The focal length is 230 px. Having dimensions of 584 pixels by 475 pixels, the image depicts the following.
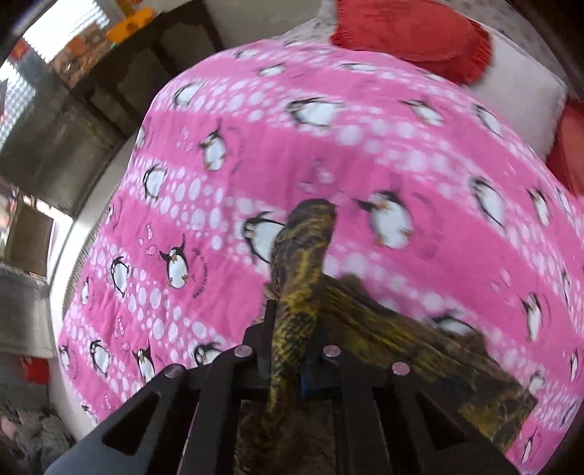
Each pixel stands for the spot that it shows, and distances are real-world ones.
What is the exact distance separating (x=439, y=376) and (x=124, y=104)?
1627 mm

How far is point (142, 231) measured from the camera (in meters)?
0.242

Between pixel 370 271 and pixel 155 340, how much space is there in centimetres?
23.4

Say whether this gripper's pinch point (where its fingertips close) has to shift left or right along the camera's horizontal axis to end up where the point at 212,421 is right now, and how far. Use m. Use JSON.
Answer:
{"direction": "left", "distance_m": 0.020}

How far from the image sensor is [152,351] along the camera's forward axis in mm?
206

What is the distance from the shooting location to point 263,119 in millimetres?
183

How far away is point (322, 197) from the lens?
18.0 centimetres

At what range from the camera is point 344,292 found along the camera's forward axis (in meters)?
0.154

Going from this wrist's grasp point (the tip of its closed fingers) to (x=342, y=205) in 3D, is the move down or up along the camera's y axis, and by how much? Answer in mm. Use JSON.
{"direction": "up", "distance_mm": 70}

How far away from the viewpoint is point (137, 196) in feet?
0.834

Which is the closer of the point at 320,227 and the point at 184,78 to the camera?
the point at 320,227

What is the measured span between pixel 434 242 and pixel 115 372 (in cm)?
39.1

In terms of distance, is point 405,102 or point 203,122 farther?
point 203,122

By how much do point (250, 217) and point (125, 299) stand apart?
0.198 m

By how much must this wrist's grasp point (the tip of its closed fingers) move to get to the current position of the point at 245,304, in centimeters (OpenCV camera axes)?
(-3.5, 1.5, 6.7)

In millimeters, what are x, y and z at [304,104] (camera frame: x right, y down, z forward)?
(20, -132, 175)

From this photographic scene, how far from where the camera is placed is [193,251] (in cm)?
22.1

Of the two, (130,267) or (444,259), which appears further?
(130,267)

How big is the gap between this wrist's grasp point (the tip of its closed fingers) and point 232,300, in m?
0.087

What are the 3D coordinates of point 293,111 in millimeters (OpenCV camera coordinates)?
(9, -122, 176)

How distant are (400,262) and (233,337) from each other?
0.518 feet

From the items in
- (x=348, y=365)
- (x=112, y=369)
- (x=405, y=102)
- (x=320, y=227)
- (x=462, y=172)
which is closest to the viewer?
(x=348, y=365)

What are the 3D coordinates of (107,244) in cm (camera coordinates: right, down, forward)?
(-25.8, -0.4, 25.4)

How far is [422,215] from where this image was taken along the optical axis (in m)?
0.147

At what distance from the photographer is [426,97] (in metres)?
0.161

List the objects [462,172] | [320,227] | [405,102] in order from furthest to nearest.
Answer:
1. [405,102]
2. [462,172]
3. [320,227]

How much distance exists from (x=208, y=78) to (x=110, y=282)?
305mm
